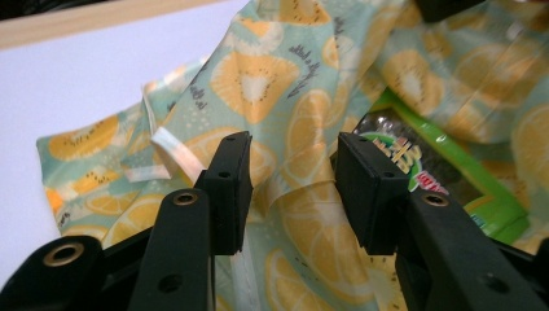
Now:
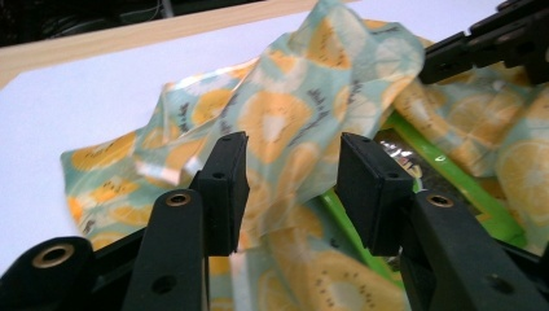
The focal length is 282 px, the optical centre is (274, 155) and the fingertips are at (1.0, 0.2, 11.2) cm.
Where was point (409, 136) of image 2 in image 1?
[408, 115]
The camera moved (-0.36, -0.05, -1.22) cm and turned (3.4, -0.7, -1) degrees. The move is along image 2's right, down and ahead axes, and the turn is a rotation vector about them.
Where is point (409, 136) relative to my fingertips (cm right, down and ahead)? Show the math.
In image 1: (408, 115)
Lens distortion: small
With the camera's turn undone = (408, 115) rotated by (-3.4, 0.7, 1) degrees = (412, 134)
Disparity in x = 412 - 409 = 3 px, too small to triangulate
Estimated depth: about 22.3 cm
Right of the camera = (x - centre x) * depth / focal length = (409 - 274) * 22.3 / 282 = 10.7 cm
Down from the camera = (y - centre y) * depth / focal length = (136 - 155) * 22.3 / 282 = -1.5 cm
From the fingertips = (right, down, depth) - fingertips = (10.7, -1.5, 22.3) - (1.0, 0.2, 11.2) = (9.7, -1.7, 11.1) cm
If I closed now, would that point be between the fingertips? no
